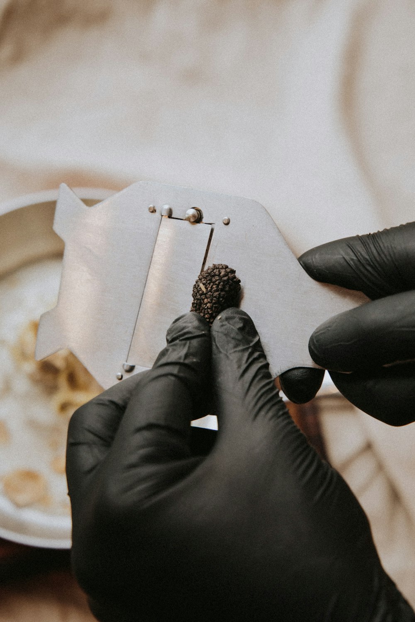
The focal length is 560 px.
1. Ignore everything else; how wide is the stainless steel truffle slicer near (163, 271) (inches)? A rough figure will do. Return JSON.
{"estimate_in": 3}
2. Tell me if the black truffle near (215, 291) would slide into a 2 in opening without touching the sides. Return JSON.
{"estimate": true}
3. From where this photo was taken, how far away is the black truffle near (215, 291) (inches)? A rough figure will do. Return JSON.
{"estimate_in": 9}
